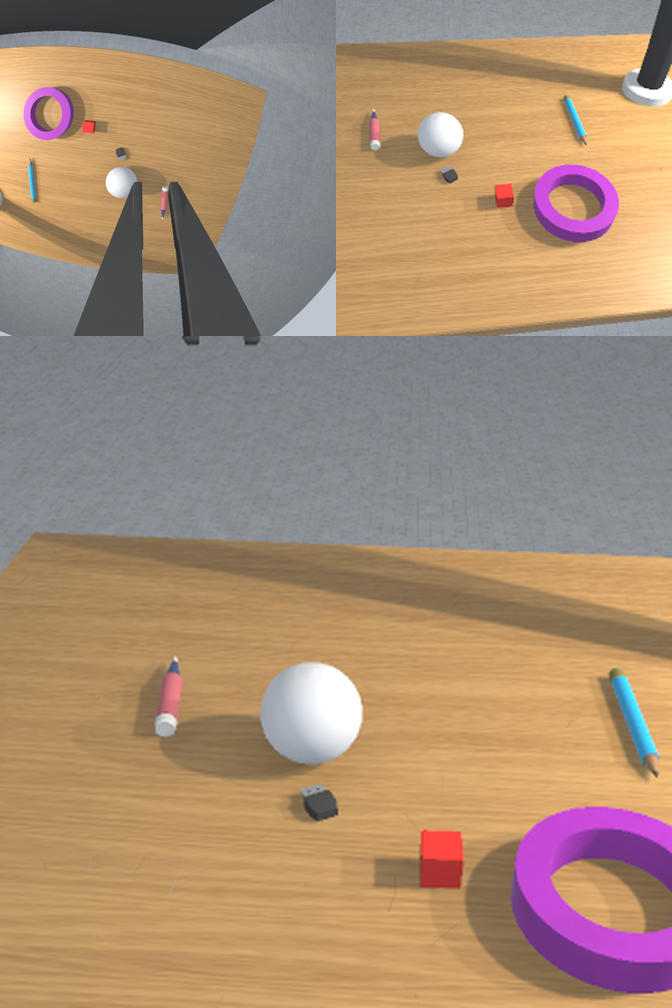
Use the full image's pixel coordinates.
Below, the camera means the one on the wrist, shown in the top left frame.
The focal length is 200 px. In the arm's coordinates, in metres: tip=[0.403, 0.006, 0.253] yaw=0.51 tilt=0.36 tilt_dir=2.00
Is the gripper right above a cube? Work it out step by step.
Cube: at (89, 126)
Where the gripper would land: (139, 126)
Gap right in the image: about -0.103 m
Gap up in the image: about 0.004 m
Image right, in the arm's axes = (cos(yaw), sin(yaw)) = (cos(0.51), sin(0.51)) = (0.873, 0.488)
Image up, in the arm's axes = (-sin(yaw), cos(yaw)) = (-0.488, 0.873)
Move = gap right * image right + gap up * image up = -0.103 * (0.873, 0.488) + 0.004 * (-0.488, 0.873) = (-0.092, -0.047) m
Goal = tip + move = (0.403, 0.006) + (-0.092, -0.047) = (0.311, -0.041) m
Length of the move = sqrt((-0.092)^2 + (-0.047)^2) = 0.103 m
Lined up (within 0.02 m)? 0.103 >= 0.02, so no
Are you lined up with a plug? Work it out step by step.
Plug: at (120, 153)
Where the gripper would land: (139, 126)
Gap right in the image: about -0.041 m
Gap up in the image: about -0.057 m
Image right, in the arm's axes = (cos(yaw), sin(yaw)) = (cos(0.51), sin(0.51)) = (0.873, 0.488)
Image up, in the arm's axes = (-sin(yaw), cos(yaw)) = (-0.488, 0.873)
Move = gap right * image right + gap up * image up = -0.041 * (0.873, 0.488) + (-0.057) * (-0.488, 0.873) = (-0.008, -0.070) m
Goal = tip + move = (0.403, 0.006) + (-0.008, -0.070) = (0.395, -0.064) m
Length of the move = sqrt((-0.008)^2 + (-0.070)^2) = 0.070 m
Lined up (within 0.02 m)? 0.070 >= 0.02, so no
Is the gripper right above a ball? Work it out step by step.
Ball: at (120, 181)
Where the gripper would land: (139, 126)
Gap right in the image: about -0.040 m
Gap up in the image: about -0.099 m
Image right, in the arm's axes = (cos(yaw), sin(yaw)) = (cos(0.51), sin(0.51)) = (0.873, 0.488)
Image up, in the arm's axes = (-sin(yaw), cos(yaw)) = (-0.488, 0.873)
Move = gap right * image right + gap up * image up = -0.040 * (0.873, 0.488) + (-0.099) * (-0.488, 0.873) = (0.013, -0.106) m
Goal = tip + move = (0.403, 0.006) + (0.013, -0.106) = (0.416, -0.100) m
Length of the move = sqrt(0.013^2 + (-0.106)^2) = 0.107 m
Lined up (within 0.02 m)? 0.107 >= 0.02, so no
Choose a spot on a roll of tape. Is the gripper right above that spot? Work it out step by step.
Roll of tape: at (31, 112)
Where the gripper would land: (139, 126)
Gap right in the image: about -0.235 m
Gap up in the image: about 0.043 m
Image right, in the arm's axes = (cos(yaw), sin(yaw)) = (cos(0.51), sin(0.51)) = (0.873, 0.488)
Image up, in the arm's axes = (-sin(yaw), cos(yaw)) = (-0.488, 0.873)
Move = gap right * image right + gap up * image up = -0.235 * (0.873, 0.488) + 0.043 * (-0.488, 0.873) = (-0.226, -0.077) m
Goal = tip + move = (0.403, 0.006) + (-0.226, -0.077) = (0.177, -0.071) m
Length of the move = sqrt((-0.226)^2 + (-0.077)^2) = 0.239 m
Lined up (within 0.02 m)? 0.239 >= 0.02, so no
